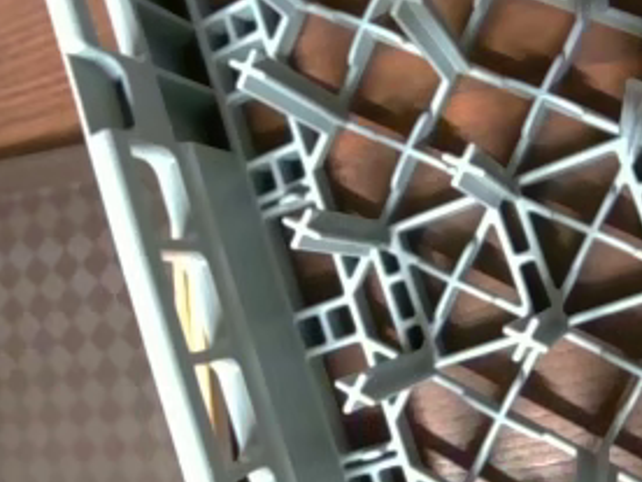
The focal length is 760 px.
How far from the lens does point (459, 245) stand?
0.958 feet

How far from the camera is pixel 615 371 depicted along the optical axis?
27.3 centimetres

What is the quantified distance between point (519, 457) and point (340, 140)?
145mm

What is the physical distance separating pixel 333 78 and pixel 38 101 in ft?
0.524

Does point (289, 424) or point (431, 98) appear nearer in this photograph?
point (289, 424)

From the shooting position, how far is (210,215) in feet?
0.920

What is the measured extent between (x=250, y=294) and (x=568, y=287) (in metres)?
0.118

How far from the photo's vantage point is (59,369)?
368 millimetres

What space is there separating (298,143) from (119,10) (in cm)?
8.4

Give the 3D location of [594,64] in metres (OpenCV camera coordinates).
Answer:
(0.101, -0.065, 0.278)

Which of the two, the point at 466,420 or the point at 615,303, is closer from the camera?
the point at 615,303

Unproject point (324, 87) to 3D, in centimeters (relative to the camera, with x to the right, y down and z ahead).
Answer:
(0.2, -6.4, 32.2)

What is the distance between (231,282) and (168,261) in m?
0.026

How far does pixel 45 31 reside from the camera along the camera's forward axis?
1.267 feet

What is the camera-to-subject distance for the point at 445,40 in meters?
0.258

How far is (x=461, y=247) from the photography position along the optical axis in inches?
11.47

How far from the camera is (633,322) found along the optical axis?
0.268 m

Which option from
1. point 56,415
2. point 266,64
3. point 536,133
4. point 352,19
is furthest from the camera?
point 56,415

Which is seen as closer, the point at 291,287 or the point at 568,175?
the point at 568,175

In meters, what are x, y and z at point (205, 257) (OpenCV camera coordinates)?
(-0.040, 0.006, 0.270)

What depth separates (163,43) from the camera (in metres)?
0.309

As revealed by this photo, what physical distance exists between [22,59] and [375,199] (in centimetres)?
20.4

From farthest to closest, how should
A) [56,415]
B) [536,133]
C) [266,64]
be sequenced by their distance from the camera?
[56,415] → [536,133] → [266,64]
